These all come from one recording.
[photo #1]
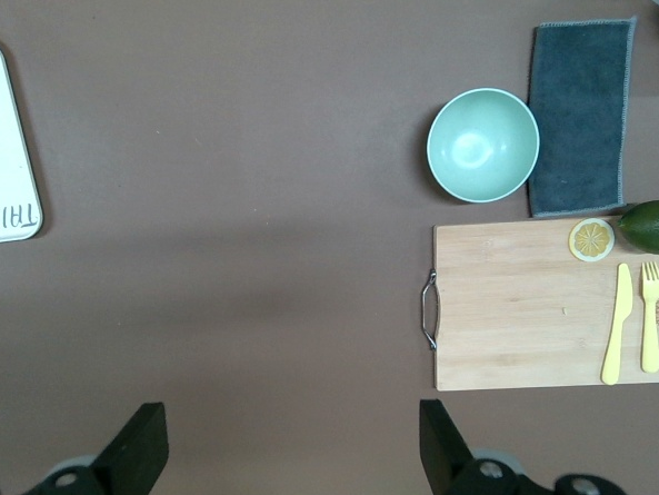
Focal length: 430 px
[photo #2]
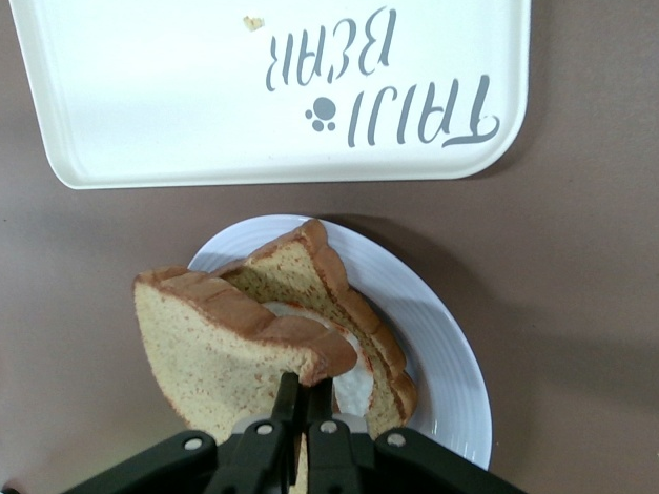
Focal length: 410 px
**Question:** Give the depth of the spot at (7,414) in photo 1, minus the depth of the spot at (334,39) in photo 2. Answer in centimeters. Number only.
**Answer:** 40.9

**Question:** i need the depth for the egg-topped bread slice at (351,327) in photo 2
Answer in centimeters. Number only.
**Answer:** 21.4

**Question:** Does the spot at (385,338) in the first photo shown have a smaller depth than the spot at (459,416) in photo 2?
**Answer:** No

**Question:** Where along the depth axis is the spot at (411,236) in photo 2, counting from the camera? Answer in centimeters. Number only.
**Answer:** 22.8

